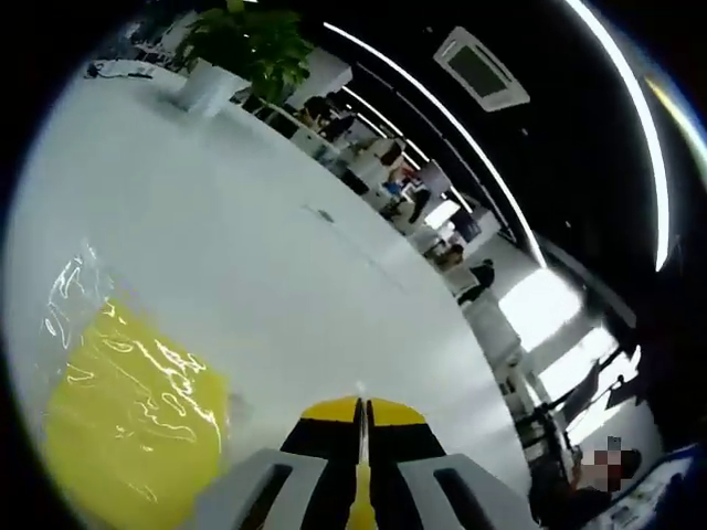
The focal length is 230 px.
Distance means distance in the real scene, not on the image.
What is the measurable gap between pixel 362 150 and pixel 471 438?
2714 millimetres

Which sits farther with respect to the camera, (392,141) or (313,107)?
(313,107)

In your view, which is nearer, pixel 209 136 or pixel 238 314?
pixel 238 314

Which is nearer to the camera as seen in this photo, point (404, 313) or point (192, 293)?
point (192, 293)

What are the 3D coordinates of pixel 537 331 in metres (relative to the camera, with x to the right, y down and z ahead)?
(3.567, 0.894, 3.838)

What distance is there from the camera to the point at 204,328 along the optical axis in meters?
0.12

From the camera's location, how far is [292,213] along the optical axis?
33.3cm

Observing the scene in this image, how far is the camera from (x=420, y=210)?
2.60 meters

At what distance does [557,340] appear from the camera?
3.40m

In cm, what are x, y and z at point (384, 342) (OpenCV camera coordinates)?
(2.4, 6.7, 28.4)

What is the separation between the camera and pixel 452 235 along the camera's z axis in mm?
3458

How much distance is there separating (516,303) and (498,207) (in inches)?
95.11

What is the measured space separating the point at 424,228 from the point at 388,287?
7.786ft

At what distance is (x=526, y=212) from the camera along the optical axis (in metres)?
3.70

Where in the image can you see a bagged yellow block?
(133, 415)

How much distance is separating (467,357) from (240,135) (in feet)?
2.60

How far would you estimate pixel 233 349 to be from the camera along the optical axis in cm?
13.0

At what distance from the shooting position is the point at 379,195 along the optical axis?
2.87 m
